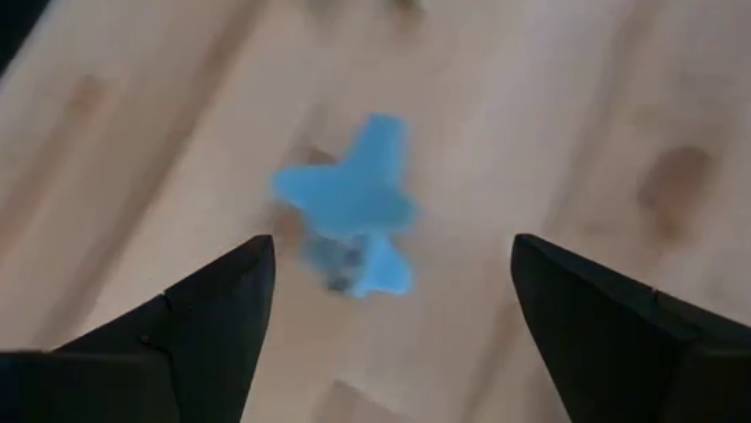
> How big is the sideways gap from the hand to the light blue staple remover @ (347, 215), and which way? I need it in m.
0.013 m left.
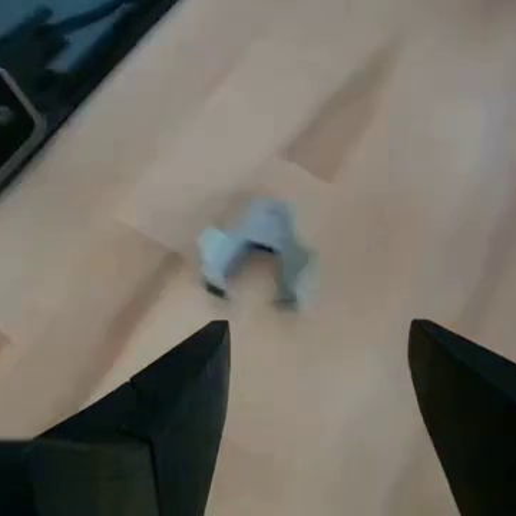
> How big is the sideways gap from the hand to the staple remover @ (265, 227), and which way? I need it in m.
0.019 m left.
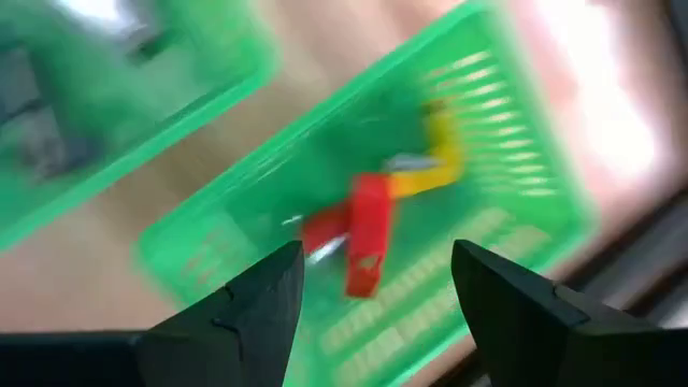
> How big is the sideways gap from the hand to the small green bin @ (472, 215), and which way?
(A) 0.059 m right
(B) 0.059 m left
A
